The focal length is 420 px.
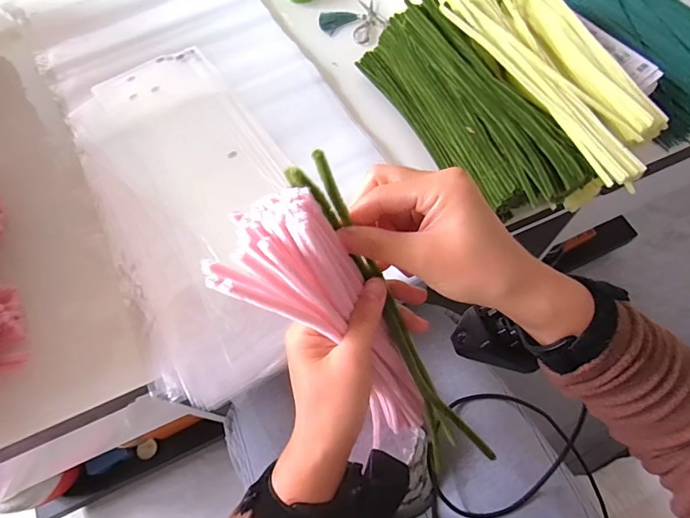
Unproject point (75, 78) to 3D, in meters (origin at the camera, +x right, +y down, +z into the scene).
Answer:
(-0.366, -0.248, 0.621)

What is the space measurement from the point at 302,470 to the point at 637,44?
0.721 metres

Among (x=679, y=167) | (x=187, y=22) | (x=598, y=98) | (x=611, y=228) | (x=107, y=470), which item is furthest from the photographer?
(x=679, y=167)

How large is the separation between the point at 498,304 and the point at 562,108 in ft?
1.066

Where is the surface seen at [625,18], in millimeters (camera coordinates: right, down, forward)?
(430, -368, 612)

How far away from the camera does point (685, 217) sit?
1.086 meters

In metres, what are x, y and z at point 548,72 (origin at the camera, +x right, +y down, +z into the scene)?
(0.233, -0.213, 0.464)

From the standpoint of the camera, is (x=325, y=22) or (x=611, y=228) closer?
(x=325, y=22)

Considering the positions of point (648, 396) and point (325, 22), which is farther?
point (325, 22)

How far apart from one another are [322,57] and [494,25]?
24.8 centimetres

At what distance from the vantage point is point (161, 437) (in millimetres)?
836

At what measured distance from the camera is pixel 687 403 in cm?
25.5

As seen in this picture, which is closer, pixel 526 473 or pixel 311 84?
pixel 526 473

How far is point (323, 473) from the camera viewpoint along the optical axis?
0.256 m

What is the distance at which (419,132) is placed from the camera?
0.524 meters

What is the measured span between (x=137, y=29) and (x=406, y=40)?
15.94 inches

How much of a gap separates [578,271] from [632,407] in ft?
2.847

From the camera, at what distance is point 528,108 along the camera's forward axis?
1.463 ft

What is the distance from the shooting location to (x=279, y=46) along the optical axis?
61.8cm

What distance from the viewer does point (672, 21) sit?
24.37 inches

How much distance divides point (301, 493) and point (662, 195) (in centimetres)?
130.2

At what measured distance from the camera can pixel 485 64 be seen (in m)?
0.476

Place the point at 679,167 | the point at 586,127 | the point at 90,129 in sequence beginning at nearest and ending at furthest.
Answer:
1. the point at 586,127
2. the point at 90,129
3. the point at 679,167
